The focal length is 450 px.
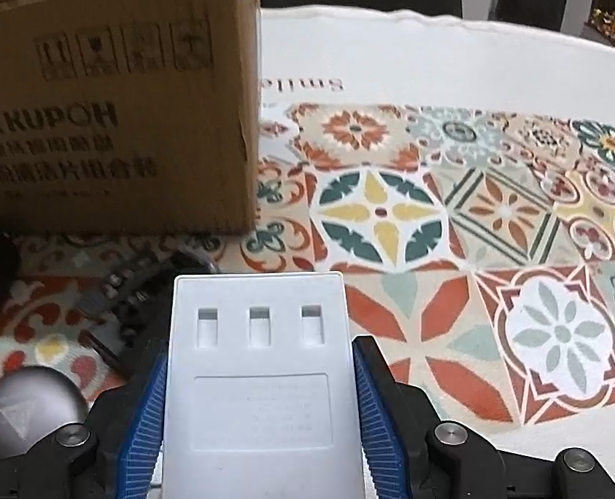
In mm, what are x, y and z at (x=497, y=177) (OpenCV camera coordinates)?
(144, -53, 314)

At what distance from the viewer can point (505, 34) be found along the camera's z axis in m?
0.56

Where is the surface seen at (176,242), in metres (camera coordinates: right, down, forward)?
(-0.076, -0.004, 0.255)

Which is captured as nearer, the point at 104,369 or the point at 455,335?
the point at 104,369

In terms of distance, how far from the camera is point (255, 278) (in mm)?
123

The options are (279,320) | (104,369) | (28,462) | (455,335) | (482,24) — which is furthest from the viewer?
(482,24)

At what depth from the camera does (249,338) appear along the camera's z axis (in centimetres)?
11.2

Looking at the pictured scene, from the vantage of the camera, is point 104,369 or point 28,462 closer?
point 28,462

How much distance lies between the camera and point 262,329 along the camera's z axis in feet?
0.38

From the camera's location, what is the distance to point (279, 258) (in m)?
0.25

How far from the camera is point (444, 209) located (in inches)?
11.28

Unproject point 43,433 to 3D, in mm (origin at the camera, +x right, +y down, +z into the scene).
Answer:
(-101, 74, 144)

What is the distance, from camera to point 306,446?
9.7cm

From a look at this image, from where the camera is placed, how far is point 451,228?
0.28 m

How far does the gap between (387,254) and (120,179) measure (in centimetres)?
15.5

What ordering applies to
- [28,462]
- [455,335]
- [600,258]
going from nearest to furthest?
[28,462]
[455,335]
[600,258]

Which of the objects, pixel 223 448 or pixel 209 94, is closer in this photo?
pixel 223 448

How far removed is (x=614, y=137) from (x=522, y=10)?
3.21m

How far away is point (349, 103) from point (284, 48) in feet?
0.48

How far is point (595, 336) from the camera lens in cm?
22.0

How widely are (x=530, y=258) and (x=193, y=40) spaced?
0.750 feet

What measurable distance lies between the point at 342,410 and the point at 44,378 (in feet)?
0.44

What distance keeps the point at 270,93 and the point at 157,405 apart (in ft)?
1.11
